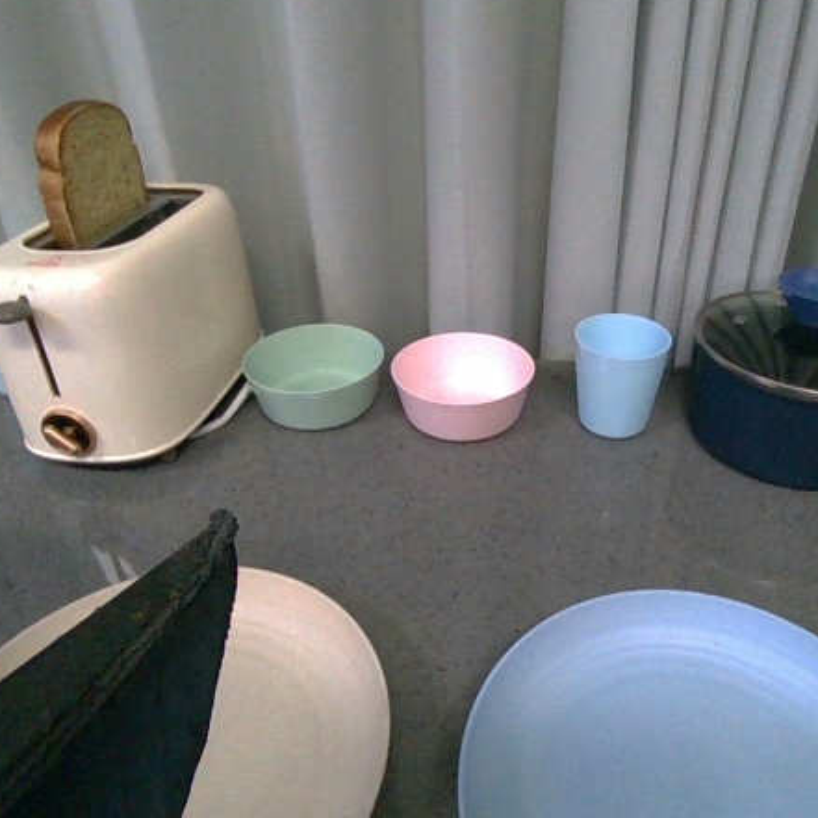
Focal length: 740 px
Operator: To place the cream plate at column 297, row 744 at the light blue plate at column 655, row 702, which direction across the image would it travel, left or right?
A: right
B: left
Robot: A: right
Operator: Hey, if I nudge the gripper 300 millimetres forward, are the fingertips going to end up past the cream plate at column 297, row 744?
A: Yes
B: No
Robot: A: Yes
